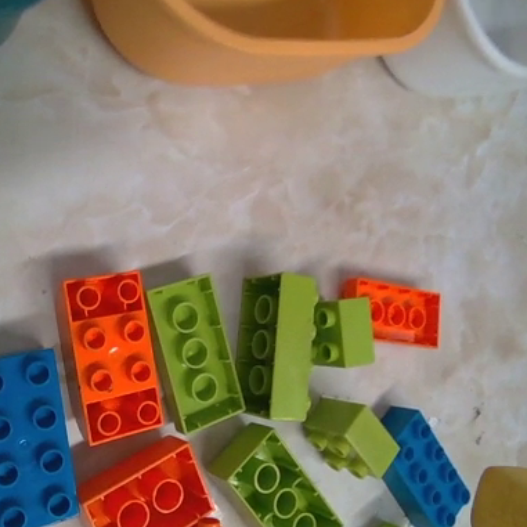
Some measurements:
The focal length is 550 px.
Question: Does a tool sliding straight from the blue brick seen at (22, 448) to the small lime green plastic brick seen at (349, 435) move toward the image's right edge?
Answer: yes

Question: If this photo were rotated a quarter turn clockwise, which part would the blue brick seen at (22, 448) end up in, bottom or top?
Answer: top

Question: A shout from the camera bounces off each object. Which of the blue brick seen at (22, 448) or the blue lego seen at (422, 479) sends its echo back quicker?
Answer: the blue brick

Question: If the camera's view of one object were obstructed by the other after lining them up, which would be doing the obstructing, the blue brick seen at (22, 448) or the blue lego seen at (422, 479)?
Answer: the blue brick

